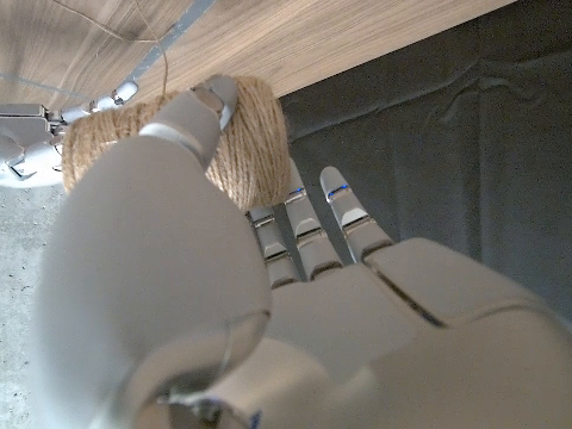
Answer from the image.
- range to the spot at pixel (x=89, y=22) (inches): 12.8
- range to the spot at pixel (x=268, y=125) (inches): 4.6
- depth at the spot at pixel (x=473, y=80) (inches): 14.9
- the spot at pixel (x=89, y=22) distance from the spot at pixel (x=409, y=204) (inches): 19.6
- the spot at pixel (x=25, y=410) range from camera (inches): 23.0
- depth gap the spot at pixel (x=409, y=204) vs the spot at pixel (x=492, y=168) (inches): 2.2
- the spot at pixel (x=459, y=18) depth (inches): 15.1
